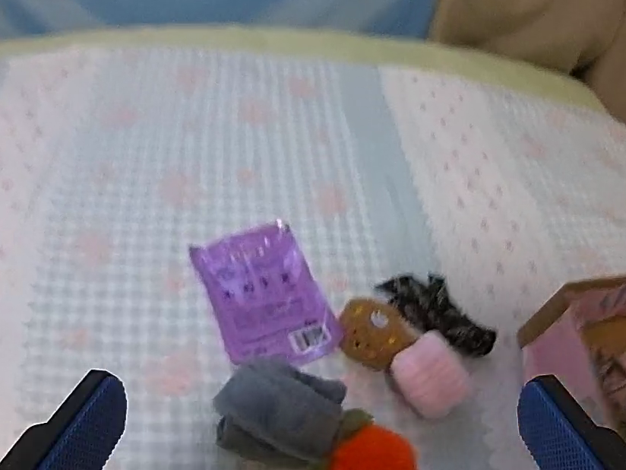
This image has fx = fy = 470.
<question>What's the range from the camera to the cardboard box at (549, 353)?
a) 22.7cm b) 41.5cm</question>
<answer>b)</answer>
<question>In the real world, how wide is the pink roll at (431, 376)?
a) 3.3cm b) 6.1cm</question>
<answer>b)</answer>
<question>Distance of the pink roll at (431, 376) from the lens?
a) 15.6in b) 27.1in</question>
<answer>a)</answer>
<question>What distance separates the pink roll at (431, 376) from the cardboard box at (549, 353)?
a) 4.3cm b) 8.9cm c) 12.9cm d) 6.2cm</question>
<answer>c)</answer>
